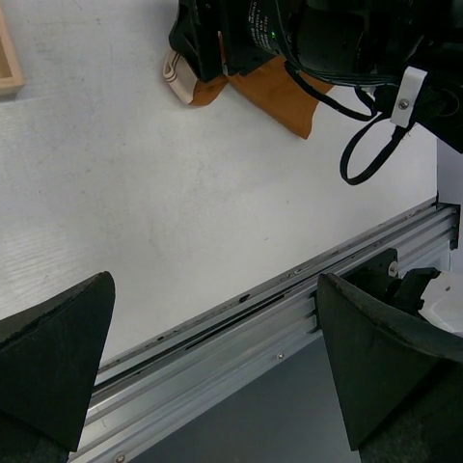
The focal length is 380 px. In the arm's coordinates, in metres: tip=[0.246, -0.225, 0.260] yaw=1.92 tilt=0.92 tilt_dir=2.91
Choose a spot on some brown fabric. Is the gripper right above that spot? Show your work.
Brown fabric: pixel (268, 86)
Spot straight below the gripper: (71, 218)
Error right in the picture ≈ 0.219 m
Error up in the picture ≈ 0.140 m
Picture right, in the arm's axes = (cos(yaw), sin(yaw)) = (cos(1.92), sin(1.92)) = (-0.342, 0.940)
Picture up, in the arm's axes = (-sin(yaw), cos(yaw)) = (-0.940, -0.342)
Move = error right × picture right + error up × picture up = 0.219 × (-0.342, 0.940) + 0.140 × (-0.940, -0.342) = (-0.206, 0.158) m
Target = tip + move = (0.246, -0.225) + (-0.206, 0.158) = (0.040, -0.067) m
Distance to move = √((-0.206)² + 0.158²) = 0.260 m
Lined up (within 0.02 m)? 0.260 ≥ 0.02, so no
